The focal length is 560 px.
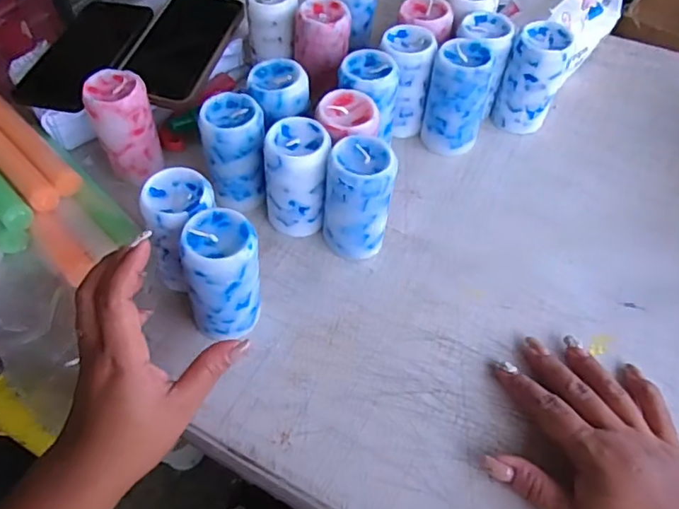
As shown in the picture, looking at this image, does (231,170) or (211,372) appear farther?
(231,170)

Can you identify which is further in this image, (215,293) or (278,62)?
(278,62)

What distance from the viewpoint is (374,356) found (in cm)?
41.7

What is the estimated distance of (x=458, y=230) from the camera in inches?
19.21

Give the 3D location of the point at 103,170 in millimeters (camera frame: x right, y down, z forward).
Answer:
(-223, -80, 516)

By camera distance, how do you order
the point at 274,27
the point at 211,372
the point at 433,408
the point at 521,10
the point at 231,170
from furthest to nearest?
the point at 521,10, the point at 274,27, the point at 231,170, the point at 433,408, the point at 211,372

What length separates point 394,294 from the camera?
0.452m

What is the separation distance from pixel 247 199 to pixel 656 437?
0.335 m

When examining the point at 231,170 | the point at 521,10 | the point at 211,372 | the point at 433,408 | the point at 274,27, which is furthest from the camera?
the point at 521,10

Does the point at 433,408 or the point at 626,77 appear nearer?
the point at 433,408

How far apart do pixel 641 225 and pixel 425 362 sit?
241mm

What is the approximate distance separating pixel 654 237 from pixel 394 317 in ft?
0.797

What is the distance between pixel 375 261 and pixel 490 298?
9.4 cm

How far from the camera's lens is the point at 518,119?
544 millimetres

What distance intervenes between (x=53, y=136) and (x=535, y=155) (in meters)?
0.453

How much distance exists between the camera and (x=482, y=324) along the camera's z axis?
17.26 inches

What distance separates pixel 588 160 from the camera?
54.6 centimetres

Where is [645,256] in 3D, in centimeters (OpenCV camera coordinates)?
(25.3, 0.1, 48.7)

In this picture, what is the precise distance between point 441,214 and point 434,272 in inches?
2.39

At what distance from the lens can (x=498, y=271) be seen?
465mm

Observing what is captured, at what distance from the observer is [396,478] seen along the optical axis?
0.371m

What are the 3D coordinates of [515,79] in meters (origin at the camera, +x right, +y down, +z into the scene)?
(0.159, -0.159, 0.514)

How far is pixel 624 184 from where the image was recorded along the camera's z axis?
532 mm
